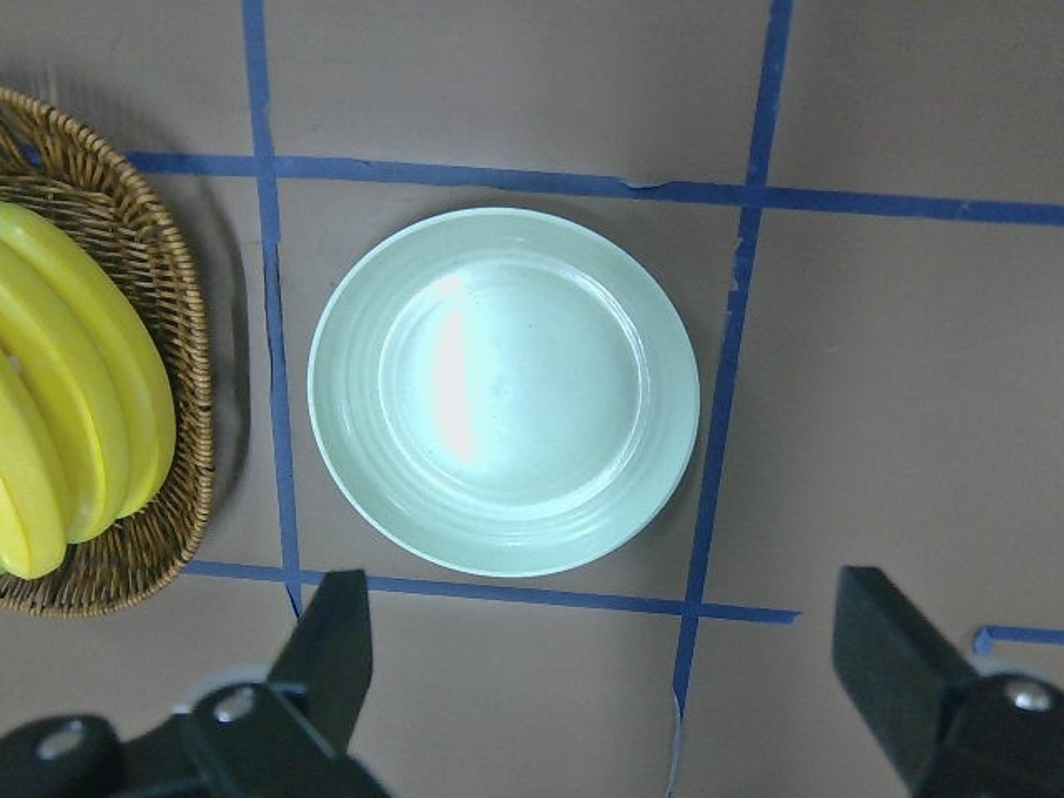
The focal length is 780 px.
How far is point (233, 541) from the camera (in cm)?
45.8
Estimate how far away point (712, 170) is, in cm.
37.0
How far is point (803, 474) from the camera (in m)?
0.422
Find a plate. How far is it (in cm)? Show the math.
Location: (504, 373)
Edge pixels: (308, 392), (699, 392)
Apparent size = 699 − 308 = 391 px
Real size ≈ 19.7 cm
Distance from the camera = focal length × real size / apparent size = 780 × 19.7 / 391 = 39.3 cm
